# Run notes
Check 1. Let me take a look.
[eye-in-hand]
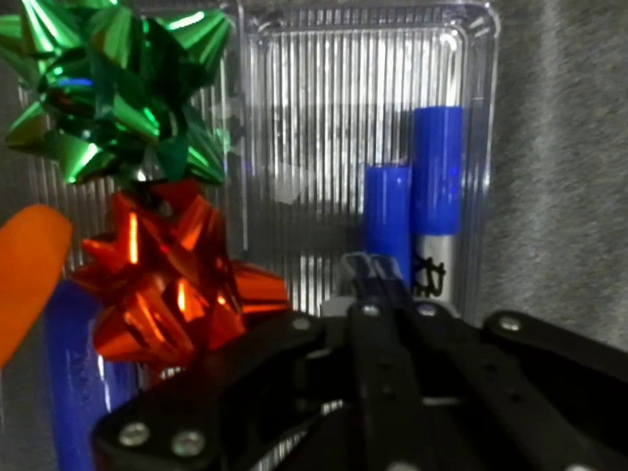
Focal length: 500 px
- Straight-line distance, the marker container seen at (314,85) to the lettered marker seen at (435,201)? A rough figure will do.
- Approx. 0.06 meters.
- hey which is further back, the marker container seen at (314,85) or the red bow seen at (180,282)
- The marker container.
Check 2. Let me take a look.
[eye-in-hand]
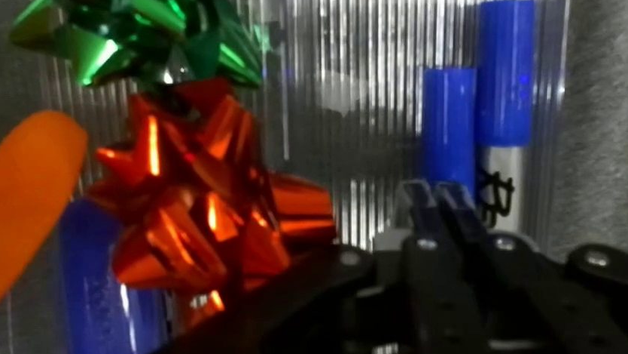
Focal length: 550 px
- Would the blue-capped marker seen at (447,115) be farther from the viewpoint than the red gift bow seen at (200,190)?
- Yes.
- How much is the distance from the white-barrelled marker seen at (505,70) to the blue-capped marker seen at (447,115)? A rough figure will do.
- Approx. 0.02 meters.
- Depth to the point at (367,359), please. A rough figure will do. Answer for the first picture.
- Approx. 0.10 meters.
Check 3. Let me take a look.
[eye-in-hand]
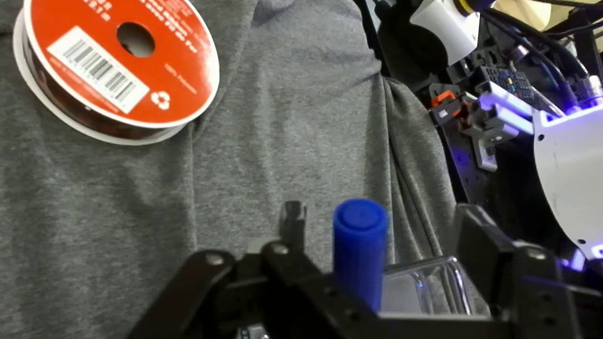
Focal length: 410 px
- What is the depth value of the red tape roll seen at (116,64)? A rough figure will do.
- Approx. 0.21 meters.
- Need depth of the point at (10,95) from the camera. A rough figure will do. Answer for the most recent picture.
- Approx. 0.19 meters.
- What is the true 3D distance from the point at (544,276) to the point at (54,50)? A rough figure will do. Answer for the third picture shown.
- Approx. 0.21 meters.
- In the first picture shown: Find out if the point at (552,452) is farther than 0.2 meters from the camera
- No.
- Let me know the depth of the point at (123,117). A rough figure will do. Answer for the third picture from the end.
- Approx. 0.12 meters.
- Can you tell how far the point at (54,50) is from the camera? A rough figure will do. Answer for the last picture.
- Approx. 0.19 meters.
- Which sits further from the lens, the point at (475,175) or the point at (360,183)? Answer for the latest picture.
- The point at (475,175).
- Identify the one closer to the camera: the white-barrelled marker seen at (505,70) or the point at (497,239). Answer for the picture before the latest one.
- The point at (497,239).
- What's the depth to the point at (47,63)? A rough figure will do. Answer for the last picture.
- Approx. 0.19 meters.
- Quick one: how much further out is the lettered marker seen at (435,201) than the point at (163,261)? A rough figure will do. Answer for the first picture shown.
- Approx. 0.06 meters.
